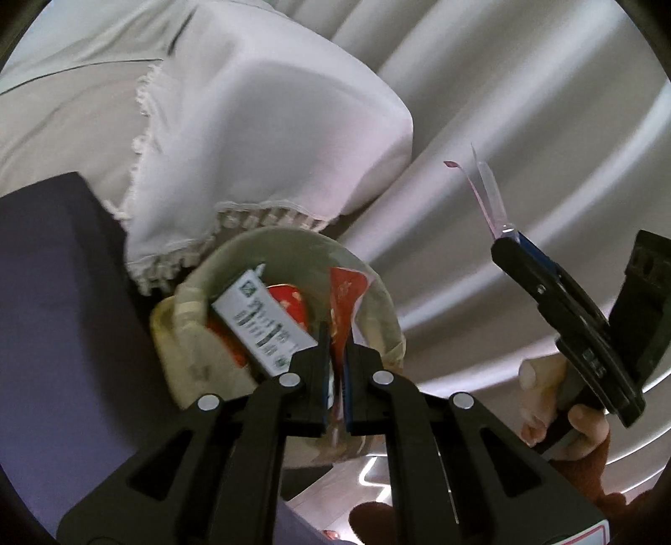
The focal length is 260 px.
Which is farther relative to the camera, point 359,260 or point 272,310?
point 359,260

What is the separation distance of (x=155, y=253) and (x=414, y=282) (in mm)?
398

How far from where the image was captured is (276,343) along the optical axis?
22.0cm

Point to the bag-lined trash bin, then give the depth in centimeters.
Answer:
(388, 309), 28.0 centimeters

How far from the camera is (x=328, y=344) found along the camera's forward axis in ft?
0.318

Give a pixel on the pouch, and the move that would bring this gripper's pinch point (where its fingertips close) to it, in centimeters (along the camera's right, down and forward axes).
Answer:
(495, 201), offset (12.4, -8.6, 3.2)

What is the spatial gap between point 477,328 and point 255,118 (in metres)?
0.430

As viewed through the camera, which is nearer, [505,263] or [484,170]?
[505,263]

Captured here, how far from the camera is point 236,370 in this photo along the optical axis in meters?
0.163

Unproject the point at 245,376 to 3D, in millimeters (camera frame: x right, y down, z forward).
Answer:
(-62, 77, 164)

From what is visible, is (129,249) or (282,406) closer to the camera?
(282,406)

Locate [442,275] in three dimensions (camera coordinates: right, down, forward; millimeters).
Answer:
(178, 12, 393)

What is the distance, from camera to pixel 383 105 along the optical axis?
0.857ft

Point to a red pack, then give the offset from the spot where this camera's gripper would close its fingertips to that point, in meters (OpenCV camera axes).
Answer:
(292, 299), offset (-0.044, -0.001, 0.149)

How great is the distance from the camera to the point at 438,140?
307 mm

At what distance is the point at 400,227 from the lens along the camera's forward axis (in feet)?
1.378

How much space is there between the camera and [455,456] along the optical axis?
50 mm

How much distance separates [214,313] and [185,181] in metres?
0.125

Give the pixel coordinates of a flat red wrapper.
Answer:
[346,293]

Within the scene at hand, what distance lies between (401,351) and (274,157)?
0.828 ft

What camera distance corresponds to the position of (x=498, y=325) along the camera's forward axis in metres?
0.348
